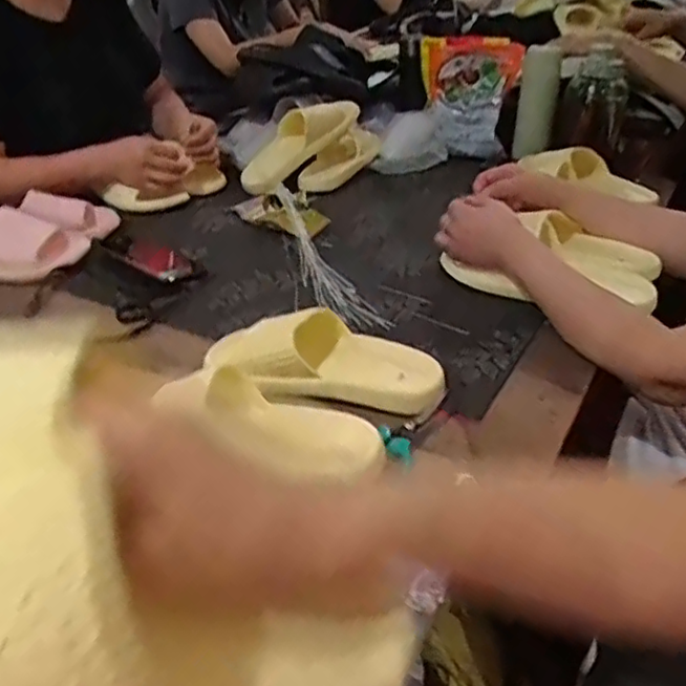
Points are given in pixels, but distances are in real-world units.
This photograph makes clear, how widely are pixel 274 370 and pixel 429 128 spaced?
83.2cm

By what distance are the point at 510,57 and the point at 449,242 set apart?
625 millimetres

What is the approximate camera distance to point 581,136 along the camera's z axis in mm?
1376

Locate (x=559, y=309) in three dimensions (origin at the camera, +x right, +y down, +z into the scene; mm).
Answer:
(250, -38, 807)

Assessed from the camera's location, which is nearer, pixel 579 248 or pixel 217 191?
pixel 579 248

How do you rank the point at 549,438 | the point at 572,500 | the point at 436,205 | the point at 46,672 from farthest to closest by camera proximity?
the point at 436,205 → the point at 549,438 → the point at 572,500 → the point at 46,672

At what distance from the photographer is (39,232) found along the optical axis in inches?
39.43

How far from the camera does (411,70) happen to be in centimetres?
146.2

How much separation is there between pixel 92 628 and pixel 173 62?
2098 mm

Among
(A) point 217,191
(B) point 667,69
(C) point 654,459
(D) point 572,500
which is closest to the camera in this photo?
(D) point 572,500

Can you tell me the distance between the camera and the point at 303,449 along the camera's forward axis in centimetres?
61.9

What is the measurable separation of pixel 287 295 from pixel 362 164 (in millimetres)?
440

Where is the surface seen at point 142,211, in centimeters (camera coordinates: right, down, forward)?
(-33.9, -22.2, 118.1)

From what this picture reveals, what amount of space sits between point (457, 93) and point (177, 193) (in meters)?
0.590

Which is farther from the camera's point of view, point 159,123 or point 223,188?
point 159,123

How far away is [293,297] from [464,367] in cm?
25.9

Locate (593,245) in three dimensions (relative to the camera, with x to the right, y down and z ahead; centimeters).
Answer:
(34.4, -13.4, 96.2)

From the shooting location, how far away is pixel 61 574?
0.660 feet

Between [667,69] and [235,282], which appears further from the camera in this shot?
[667,69]

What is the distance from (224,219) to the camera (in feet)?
3.766

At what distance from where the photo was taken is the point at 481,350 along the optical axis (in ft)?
2.569

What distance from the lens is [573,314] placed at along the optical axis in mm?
788

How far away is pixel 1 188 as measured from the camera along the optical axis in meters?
1.153
